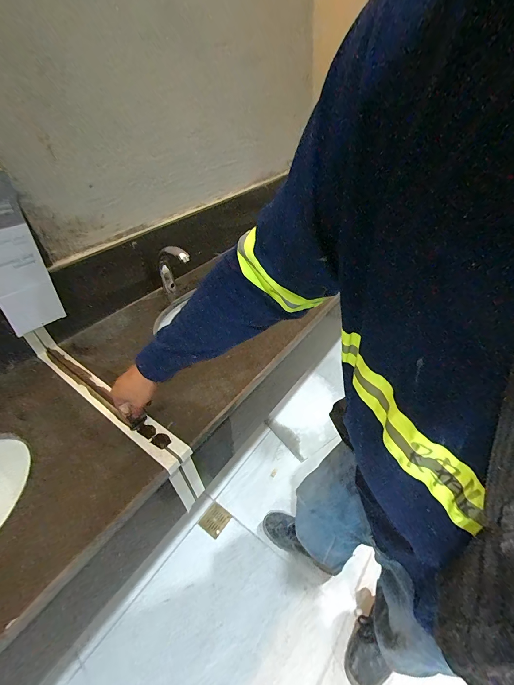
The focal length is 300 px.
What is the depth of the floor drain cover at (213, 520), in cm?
122.0
